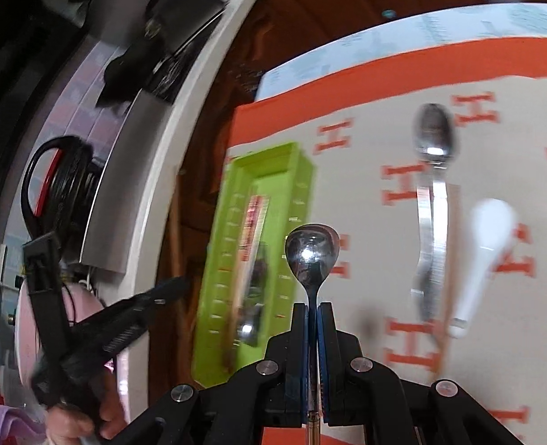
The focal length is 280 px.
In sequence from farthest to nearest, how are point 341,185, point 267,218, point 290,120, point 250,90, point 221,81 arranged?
1. point 250,90
2. point 221,81
3. point 290,120
4. point 267,218
5. point 341,185

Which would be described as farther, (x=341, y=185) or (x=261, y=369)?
(x=341, y=185)

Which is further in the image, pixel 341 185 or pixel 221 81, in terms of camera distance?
pixel 221 81

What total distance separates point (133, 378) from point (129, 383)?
0.012 m

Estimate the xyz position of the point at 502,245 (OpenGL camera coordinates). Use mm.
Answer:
(171, -13, -153)

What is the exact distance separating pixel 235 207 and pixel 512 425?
0.394m

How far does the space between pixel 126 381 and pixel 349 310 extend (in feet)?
1.223

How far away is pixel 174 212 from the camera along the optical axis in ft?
1.541

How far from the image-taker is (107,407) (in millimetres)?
165

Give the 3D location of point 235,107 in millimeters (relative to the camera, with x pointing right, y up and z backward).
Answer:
(-96, 273, -608)

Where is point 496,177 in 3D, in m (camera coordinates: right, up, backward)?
(0.193, 0.046, -0.180)

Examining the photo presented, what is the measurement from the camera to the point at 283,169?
1.162ft

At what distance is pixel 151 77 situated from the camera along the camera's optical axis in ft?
2.289

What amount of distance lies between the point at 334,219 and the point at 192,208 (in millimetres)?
314

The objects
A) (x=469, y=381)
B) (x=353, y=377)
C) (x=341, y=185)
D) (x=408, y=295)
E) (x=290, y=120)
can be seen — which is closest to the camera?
(x=353, y=377)

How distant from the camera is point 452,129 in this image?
0.220 m

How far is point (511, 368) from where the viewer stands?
0.126 metres

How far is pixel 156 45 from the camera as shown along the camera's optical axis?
2.000 ft

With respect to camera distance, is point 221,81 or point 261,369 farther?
point 221,81

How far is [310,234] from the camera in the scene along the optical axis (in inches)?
4.88

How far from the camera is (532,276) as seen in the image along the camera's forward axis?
5.40 inches

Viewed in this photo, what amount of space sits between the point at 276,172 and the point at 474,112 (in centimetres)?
25.7

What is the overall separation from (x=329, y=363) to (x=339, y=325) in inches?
7.42
